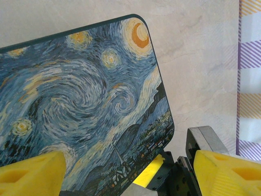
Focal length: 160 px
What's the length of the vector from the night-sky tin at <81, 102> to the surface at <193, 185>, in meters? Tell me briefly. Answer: distance from the night-sky tin at <81, 102> to the surface at <193, 185> is roughly 0.151 m
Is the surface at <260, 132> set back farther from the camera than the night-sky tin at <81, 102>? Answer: yes
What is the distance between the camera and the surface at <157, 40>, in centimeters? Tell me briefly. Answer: Along the camera's viewing axis, the surface at <157, 40> is 25.9 cm out.
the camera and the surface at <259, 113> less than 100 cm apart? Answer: yes
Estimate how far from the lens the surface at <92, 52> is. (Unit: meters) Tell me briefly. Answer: Seen from the camera, the surface at <92, 52> lies at a depth of 0.107 m.
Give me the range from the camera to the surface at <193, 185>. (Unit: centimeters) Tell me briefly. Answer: The surface at <193, 185> sits 17.1 cm from the camera.
